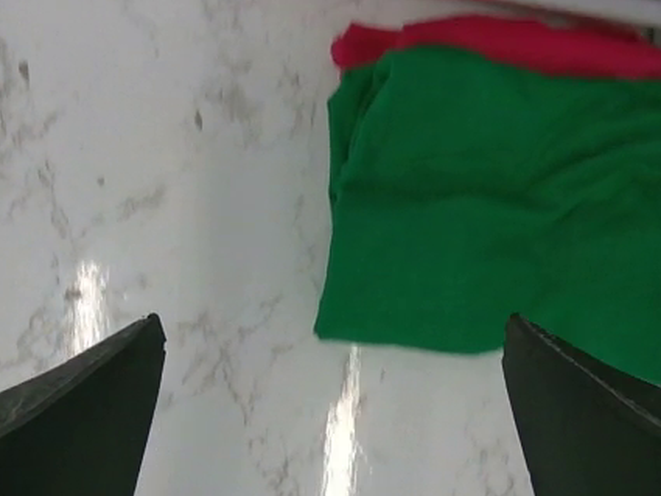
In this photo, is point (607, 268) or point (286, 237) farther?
point (286, 237)

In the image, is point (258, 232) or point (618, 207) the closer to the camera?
point (618, 207)

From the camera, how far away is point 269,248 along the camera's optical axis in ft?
1.398

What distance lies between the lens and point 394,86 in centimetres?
34.8

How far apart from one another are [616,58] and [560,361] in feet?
1.121

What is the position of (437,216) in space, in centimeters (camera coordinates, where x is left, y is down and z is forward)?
(-6.6, -1.9, 37.1)

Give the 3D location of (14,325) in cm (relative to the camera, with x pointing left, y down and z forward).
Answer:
(22.1, 5.4, 42.6)

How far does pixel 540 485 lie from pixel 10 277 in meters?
0.405

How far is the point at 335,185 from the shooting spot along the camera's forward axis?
402 mm

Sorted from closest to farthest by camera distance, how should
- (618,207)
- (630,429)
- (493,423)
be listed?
(630,429)
(618,207)
(493,423)

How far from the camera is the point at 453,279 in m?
0.381

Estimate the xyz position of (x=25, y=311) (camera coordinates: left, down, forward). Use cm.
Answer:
(21.3, 4.5, 42.6)

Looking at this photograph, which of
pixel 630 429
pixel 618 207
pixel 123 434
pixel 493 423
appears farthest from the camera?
pixel 493 423

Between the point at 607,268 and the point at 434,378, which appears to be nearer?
the point at 607,268

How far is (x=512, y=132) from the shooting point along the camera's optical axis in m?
0.370

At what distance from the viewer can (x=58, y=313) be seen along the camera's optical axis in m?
0.426

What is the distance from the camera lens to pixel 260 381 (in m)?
0.424

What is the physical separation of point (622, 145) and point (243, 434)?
1.026ft

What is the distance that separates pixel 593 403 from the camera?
0.097m

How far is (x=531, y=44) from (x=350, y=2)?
5.14 inches

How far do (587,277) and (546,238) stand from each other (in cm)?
3.6

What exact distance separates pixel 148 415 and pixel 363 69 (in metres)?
0.297

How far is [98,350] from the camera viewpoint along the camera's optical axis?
0.121 meters
